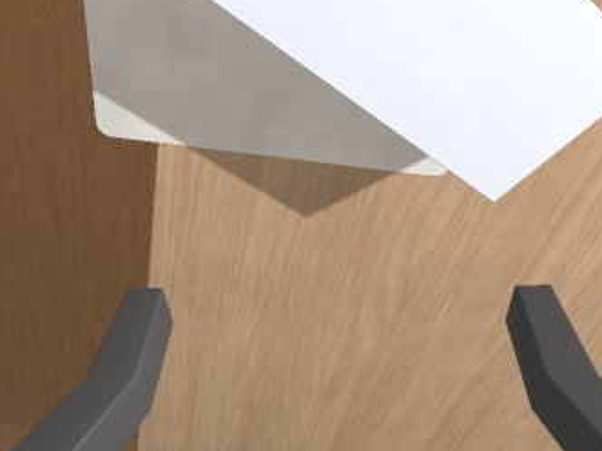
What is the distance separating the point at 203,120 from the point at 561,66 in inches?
9.99

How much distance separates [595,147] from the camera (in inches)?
17.37

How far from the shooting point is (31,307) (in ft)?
6.753

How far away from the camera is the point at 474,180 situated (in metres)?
0.364

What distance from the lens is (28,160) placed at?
1635 mm

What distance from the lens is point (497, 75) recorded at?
31.4cm

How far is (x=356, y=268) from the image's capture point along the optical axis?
1.767 feet

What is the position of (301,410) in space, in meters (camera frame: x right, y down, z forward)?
(0.002, 0.219, 0.699)

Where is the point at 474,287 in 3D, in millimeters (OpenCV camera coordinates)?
(167, 59, 551)

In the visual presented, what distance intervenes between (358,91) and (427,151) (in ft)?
0.201

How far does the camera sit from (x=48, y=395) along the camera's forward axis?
2423 millimetres

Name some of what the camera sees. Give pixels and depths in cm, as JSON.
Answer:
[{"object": "box", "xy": [417, 2], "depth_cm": 28.8}]

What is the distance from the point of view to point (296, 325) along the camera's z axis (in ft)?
1.952
